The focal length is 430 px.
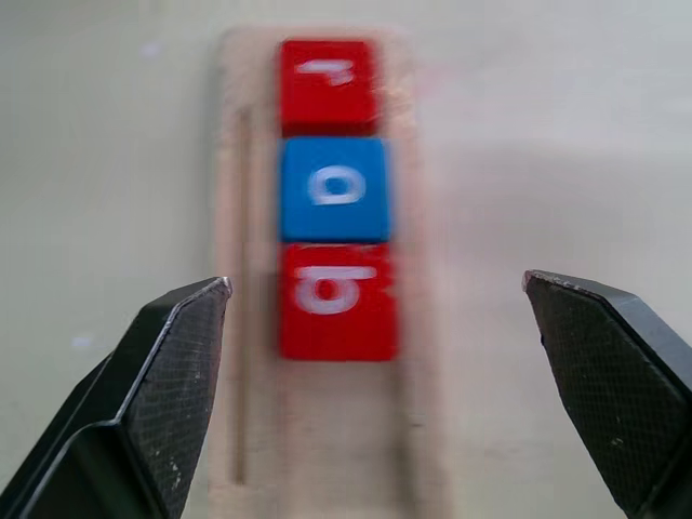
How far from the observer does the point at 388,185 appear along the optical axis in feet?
0.424

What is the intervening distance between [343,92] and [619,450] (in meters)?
0.120

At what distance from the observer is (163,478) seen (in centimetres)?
6.4

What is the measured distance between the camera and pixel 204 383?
0.269ft

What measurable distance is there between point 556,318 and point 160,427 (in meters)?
0.078

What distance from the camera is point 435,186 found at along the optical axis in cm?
13.4

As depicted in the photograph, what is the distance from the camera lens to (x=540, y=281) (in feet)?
0.305

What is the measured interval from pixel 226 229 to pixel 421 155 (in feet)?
0.217

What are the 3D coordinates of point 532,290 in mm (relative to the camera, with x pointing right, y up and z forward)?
(44, -8, 97)

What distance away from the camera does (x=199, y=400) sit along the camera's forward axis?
0.259ft

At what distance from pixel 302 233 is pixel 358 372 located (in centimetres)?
4.3

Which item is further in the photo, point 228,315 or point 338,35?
point 338,35

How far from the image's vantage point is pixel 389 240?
0.126 meters

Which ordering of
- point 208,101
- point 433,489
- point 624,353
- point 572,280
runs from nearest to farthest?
point 624,353 < point 572,280 < point 433,489 < point 208,101

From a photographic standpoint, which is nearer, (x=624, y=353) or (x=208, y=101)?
(x=624, y=353)

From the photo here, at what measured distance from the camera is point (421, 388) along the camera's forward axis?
4.58 inches

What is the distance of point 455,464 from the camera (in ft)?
0.368

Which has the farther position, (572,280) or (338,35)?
(338,35)

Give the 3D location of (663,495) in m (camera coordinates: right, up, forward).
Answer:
(0.048, -0.035, 0.061)

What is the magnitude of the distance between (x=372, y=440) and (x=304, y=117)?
0.099 meters

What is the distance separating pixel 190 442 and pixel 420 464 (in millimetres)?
65

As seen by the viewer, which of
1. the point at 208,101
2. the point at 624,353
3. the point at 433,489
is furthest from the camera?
the point at 208,101

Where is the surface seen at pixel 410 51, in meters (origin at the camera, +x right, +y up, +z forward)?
(0.025, 0.072, 0.148)
